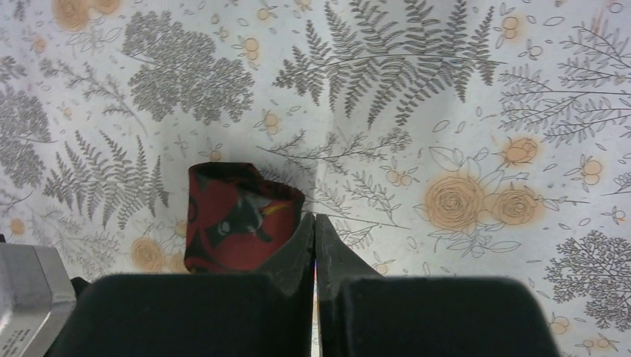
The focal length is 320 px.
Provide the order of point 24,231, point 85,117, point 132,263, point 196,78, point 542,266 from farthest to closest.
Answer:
point 24,231 → point 132,263 → point 85,117 → point 196,78 → point 542,266

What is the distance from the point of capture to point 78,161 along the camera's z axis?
0.32 meters

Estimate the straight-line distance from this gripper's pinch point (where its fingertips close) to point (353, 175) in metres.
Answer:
0.11

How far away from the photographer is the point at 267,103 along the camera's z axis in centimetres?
25.7

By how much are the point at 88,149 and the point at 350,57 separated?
0.878 feet

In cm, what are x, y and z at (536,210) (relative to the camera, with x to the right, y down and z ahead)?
(15.4, 2.0, 22.4)

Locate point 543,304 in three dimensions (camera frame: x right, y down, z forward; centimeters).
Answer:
(16.7, 9.1, 23.6)

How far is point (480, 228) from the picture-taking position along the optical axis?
0.775 ft

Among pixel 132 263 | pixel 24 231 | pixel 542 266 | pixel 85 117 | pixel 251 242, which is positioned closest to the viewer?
pixel 251 242

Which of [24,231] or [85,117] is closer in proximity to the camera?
[85,117]

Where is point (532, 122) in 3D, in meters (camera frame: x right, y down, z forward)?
(0.143, -0.040, 0.214)

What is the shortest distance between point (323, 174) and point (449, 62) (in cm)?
12.1

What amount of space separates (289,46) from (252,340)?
24.4 cm

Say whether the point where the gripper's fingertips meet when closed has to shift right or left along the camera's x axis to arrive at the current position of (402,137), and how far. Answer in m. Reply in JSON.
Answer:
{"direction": "right", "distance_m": 0.063}

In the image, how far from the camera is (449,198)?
0.778 ft

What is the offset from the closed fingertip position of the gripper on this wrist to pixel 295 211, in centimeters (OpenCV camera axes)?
(-1.4, 0.1, 6.3)

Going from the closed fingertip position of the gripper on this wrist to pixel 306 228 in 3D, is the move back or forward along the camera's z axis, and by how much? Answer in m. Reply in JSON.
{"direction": "back", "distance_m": 0.030}

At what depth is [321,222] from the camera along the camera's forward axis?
0.13m

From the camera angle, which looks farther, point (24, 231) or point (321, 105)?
point (24, 231)

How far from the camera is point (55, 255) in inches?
5.71

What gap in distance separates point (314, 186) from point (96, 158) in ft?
0.73

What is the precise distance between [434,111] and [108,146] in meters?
0.29

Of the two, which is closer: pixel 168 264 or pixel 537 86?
pixel 537 86

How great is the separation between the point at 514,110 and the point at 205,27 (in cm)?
24.0

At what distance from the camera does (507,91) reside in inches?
8.42

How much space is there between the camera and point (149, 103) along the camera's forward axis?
0.28 metres

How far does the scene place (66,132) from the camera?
31.4 cm
